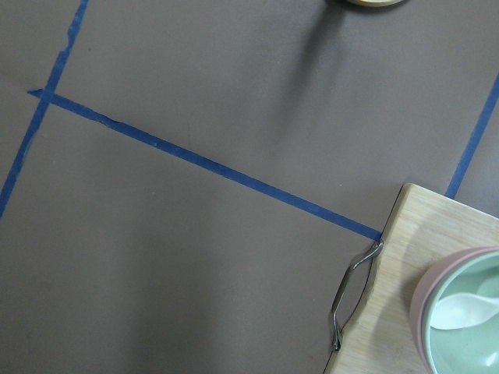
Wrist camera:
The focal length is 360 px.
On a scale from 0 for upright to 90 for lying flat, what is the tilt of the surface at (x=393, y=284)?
88°
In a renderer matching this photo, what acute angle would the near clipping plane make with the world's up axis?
88°
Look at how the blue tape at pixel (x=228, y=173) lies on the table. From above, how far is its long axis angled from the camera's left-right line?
23°
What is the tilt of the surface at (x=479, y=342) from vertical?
75°
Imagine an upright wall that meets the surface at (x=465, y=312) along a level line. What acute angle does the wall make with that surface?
63°
